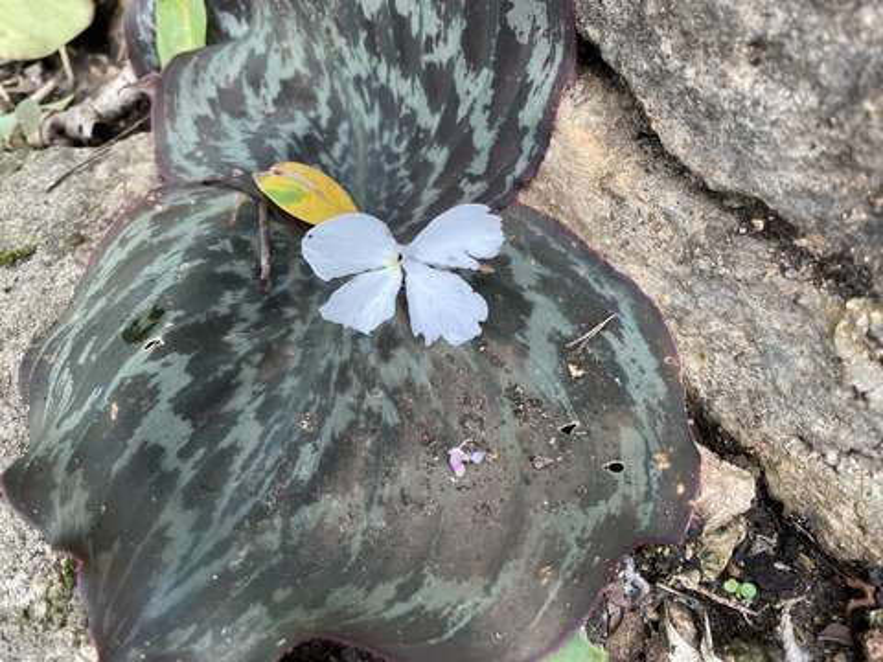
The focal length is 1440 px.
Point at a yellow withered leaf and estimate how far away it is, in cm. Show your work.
Pixel: (304, 192)
Endpoints: (254, 175), (357, 210)
Span in pixels = √((357 − 254)² + (210 − 175)²) = 109 px
Real span ≈ 2.3 cm
Distance = focal length × real span ÷ span in pixels = 1440 × 2.3 ÷ 109 = 30.4 cm
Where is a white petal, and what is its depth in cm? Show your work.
Pixel: (458, 238)
Endpoints: (405, 254), (499, 225)
Span in pixels = √((499 − 405)² + (254 − 225)²) = 98 px
Real span ≈ 1.9 cm
Distance = focal length × real span ÷ span in pixels = 1440 × 1.9 ÷ 98 = 27.9 cm
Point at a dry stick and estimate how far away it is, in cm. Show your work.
Pixel: (712, 598)
Endpoints: (657, 583), (758, 615)
Span in pixels = √((758 − 657)² + (615 − 583)²) = 106 px
Real span ≈ 2.3 cm
Distance = focal length × real span ÷ span in pixels = 1440 × 2.3 ÷ 106 = 31.2 cm
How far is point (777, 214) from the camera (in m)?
0.291
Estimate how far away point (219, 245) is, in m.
0.301
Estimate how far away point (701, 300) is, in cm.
31.0
